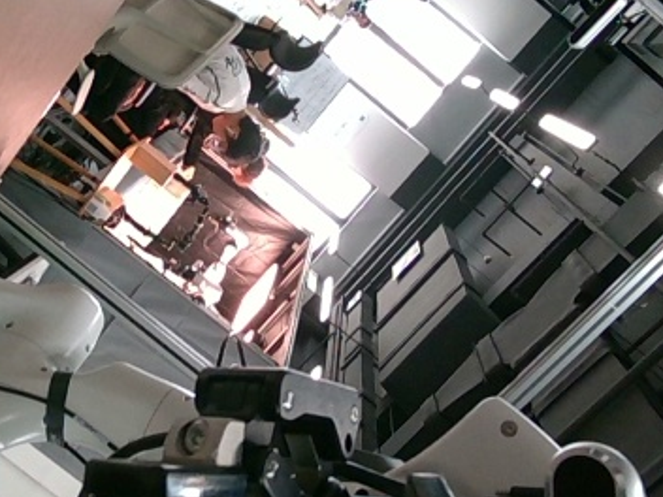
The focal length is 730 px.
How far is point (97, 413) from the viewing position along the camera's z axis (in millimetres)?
846

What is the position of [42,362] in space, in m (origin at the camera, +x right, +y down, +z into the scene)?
(-0.363, 0.144, 0.886)

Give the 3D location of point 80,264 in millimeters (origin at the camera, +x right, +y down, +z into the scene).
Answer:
(-546, 35, 1535)

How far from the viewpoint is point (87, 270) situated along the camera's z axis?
1527mm

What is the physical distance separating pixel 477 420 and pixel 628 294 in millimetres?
1344

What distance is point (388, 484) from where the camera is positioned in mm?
271

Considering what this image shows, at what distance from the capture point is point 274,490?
0.702 ft

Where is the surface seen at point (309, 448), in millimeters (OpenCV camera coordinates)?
(-8, 70, 259)

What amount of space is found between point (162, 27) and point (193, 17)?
98mm

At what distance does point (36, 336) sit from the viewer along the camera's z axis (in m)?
0.905

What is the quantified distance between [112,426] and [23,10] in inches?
25.22

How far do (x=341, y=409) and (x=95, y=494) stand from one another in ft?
0.364

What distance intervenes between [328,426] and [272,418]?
0.037 metres

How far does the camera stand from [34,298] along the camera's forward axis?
3.019ft

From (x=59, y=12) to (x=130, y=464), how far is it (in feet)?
3.878

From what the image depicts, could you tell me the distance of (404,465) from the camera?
0.963 ft

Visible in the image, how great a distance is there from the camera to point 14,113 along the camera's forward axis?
133.5 cm

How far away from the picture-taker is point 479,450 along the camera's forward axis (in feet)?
0.983
